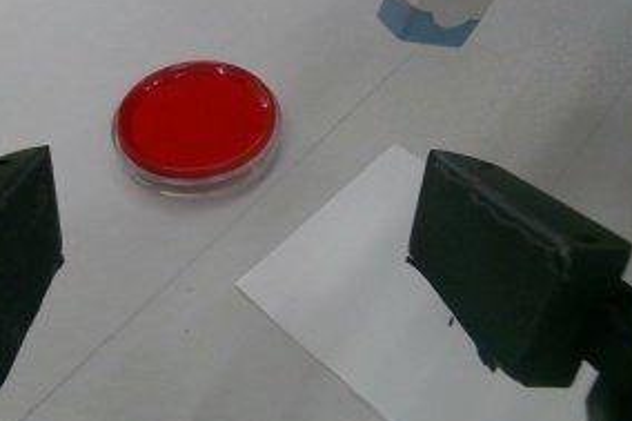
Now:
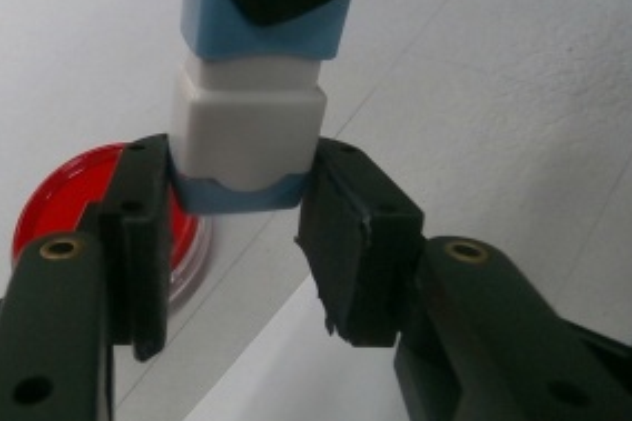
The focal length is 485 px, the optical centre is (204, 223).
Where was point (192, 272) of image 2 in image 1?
[265, 164]
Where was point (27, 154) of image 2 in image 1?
[114, 65]
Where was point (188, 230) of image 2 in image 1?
[269, 128]
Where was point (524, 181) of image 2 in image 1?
[522, 130]
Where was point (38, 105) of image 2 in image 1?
[122, 28]
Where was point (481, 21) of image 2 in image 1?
[498, 17]
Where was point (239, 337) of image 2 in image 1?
[303, 211]
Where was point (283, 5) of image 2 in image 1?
moved
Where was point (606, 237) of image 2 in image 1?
[577, 172]
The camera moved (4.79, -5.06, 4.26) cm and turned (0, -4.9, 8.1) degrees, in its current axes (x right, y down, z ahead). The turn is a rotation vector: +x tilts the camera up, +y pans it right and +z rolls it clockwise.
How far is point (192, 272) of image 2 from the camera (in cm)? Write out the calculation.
In image 1: (265, 164)
Lens distortion: small
Corrected for the turn = (265, 164) rotated by (0, 4.9, -8.1) degrees = (298, 152)
Disparity in y = 152 - 272 = -120 px
Pixels from centre = 152 - 223 = -71 px
Depth = (focal length · move down - pixels from centre · move ahead) / disparity = (485 · (-5.06) - (-71) · 4.26) / (-120) = (-2454.1 - (-302.46)) / (-120) = -2151.64 / (-120) = 17.9 cm
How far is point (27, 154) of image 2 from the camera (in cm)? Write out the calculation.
In image 1: (114, 65)
Lens distortion: small
Corrected for the turn = (114, 65) rotated by (0, 4.9, -8.1) degrees = (135, 78)
Disparity in x = 135 - 27 = 108 px
Pixels from centre = 135 - 204 = -69 px
Depth = (focal length · move right - pixels from centre · move ahead) / disparity = (485 · 4.79 - (-69) · 4.26) / 108 = (2323.15 - (-293.94)) / 108 = 2617.09 / 108 = 24.2 cm
